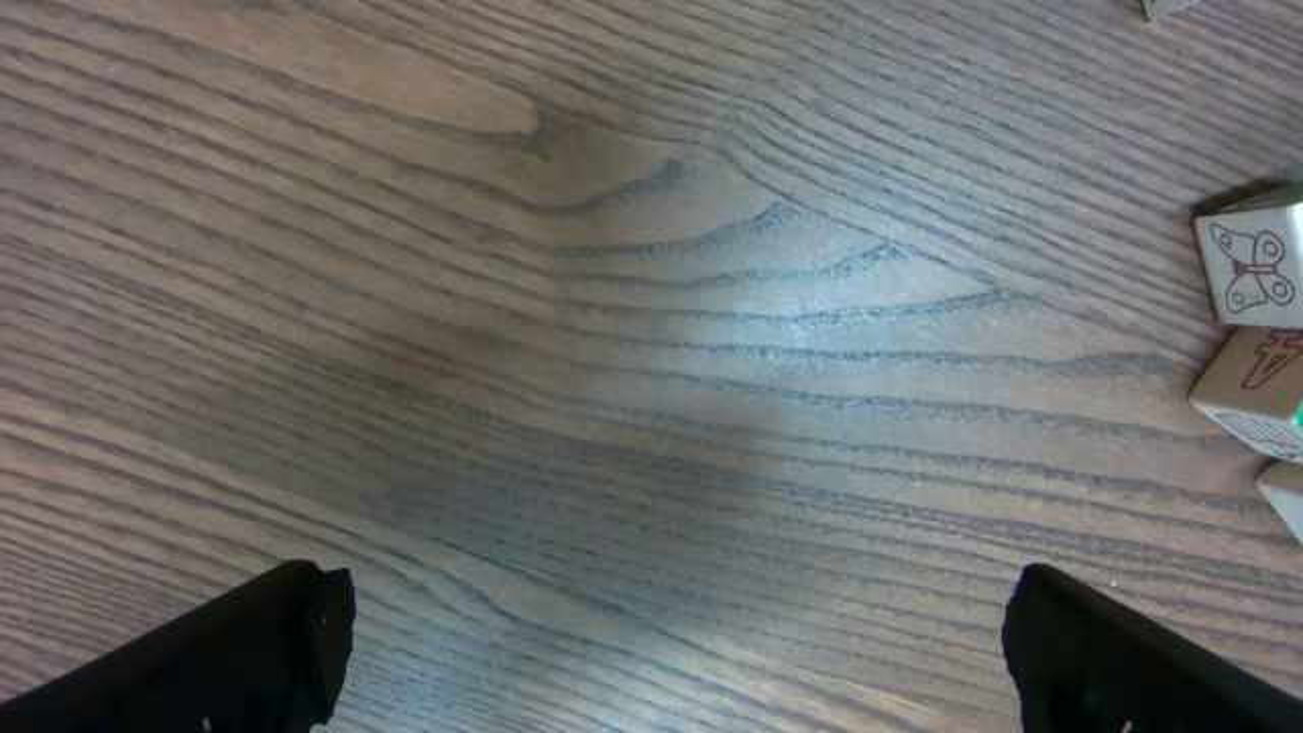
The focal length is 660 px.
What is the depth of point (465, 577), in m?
0.187
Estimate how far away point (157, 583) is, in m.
0.185
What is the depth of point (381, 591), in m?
0.187
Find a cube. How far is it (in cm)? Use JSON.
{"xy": [1251, 235], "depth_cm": 16.2}
